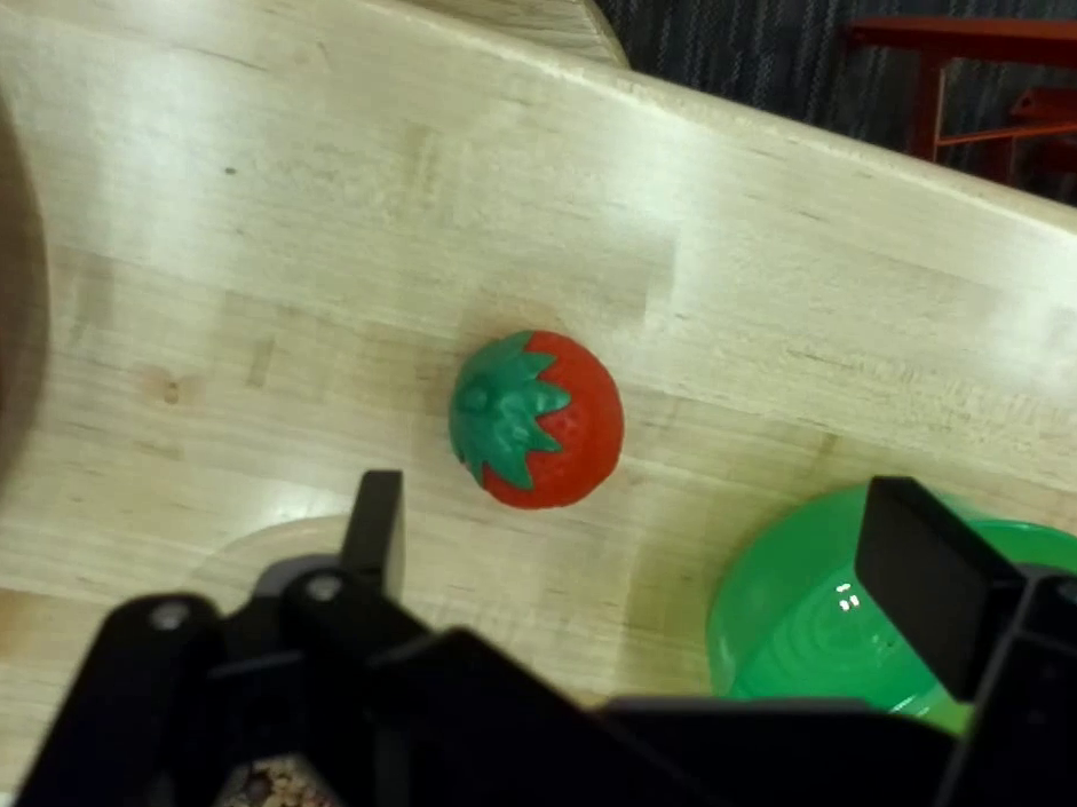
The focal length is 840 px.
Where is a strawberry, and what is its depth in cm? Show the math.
Location: (533, 402)
Edges: (536, 331), (536, 507)
Span in pixels = 507 - 331 = 176 px
Actual span: about 4.2 cm
Distance = focal length * actual span / span in pixels = 840 * 4.2 / 176 = 20.0 cm
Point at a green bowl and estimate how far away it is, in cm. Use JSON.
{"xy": [804, 639], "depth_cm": 26.5}
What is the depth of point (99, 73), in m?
0.197
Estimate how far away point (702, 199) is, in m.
0.217
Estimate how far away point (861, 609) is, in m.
0.263
